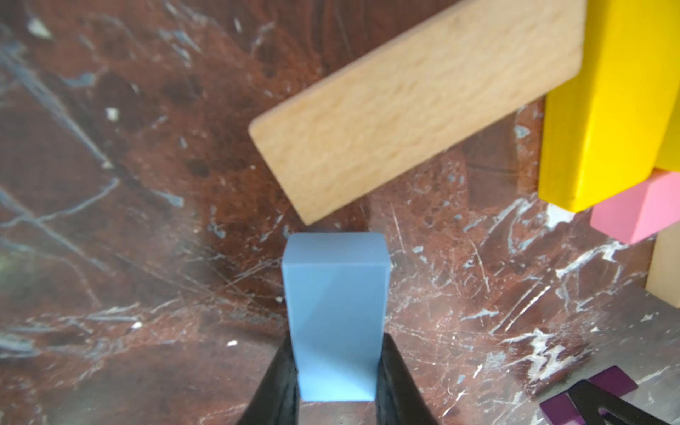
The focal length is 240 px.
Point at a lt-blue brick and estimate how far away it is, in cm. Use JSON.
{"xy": [336, 266], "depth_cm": 6.3}
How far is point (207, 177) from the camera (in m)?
0.063
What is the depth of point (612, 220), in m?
0.096
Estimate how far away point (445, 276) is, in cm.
10.1
